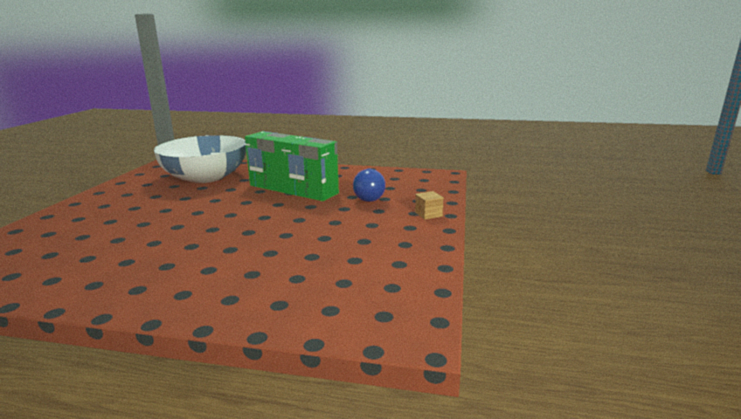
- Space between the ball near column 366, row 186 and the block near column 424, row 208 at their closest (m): 0.066
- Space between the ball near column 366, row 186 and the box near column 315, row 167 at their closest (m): 0.040
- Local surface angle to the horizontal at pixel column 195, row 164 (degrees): 79
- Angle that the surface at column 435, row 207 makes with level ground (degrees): 90
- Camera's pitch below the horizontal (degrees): 22
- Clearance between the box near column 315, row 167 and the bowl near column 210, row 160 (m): 0.030
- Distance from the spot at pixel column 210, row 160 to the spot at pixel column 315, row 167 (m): 0.210
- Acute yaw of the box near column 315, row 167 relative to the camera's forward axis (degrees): 59
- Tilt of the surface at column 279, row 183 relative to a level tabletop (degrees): 90
